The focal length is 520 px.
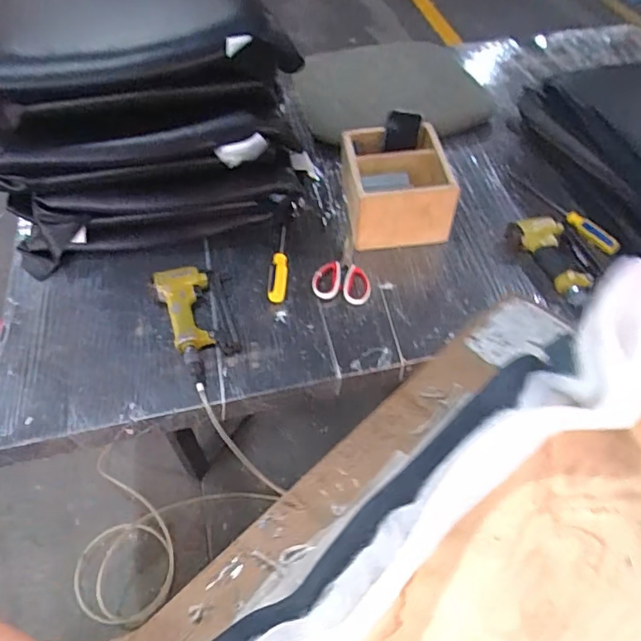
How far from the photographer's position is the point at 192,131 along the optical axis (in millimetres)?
919

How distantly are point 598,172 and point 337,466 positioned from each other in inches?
45.39

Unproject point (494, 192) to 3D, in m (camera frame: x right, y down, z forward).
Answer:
(0.398, -0.292, 1.189)

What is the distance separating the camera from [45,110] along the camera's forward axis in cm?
86.5

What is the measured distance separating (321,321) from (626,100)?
1048mm

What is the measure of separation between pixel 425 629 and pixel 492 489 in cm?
11.2

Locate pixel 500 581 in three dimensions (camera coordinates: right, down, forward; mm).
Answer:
(128, 186, 369)

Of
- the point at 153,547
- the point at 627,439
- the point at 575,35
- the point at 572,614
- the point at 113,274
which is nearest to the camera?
the point at 572,614

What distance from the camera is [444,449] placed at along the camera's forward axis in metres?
0.40

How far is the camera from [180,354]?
934 millimetres

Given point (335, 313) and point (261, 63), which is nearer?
point (261, 63)

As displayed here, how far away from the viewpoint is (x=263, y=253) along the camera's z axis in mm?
1088

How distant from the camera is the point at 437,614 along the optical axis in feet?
1.18

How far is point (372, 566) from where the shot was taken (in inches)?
13.53

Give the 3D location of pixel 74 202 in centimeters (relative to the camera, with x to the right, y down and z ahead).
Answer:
(-46.9, -22.5, 99.1)

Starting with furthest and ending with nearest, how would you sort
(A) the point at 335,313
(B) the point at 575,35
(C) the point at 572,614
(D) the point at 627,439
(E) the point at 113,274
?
(B) the point at 575,35
(E) the point at 113,274
(A) the point at 335,313
(D) the point at 627,439
(C) the point at 572,614

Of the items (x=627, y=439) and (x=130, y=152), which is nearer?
(x=627, y=439)

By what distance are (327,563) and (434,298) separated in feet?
2.44

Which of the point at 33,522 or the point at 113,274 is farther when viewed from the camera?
the point at 33,522

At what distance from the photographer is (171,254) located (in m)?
1.15

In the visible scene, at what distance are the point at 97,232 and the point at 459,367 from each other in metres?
0.82

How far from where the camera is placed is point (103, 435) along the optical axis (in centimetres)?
86.5

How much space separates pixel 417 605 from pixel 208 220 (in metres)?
0.89
